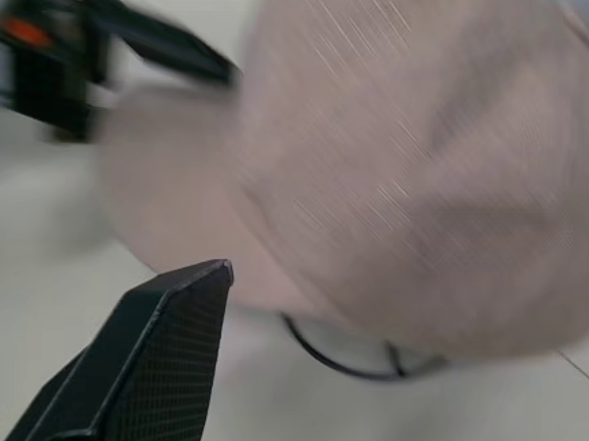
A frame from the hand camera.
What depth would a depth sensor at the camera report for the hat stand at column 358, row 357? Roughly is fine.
302mm
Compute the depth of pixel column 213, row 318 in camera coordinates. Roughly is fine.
96mm
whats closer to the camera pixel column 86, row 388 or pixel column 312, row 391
pixel column 86, row 388
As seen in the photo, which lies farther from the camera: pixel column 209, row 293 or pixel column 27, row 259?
pixel column 27, row 259
